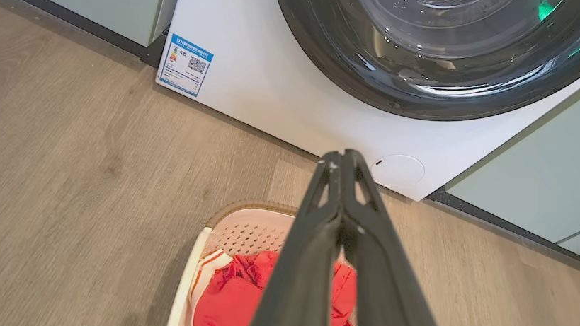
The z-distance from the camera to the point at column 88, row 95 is 24 in.
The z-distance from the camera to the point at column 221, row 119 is 28 in.
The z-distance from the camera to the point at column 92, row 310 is 18 in.
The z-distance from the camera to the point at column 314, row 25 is 18 in.
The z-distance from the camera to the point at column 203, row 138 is 26 in.
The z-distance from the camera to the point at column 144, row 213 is 22 in.
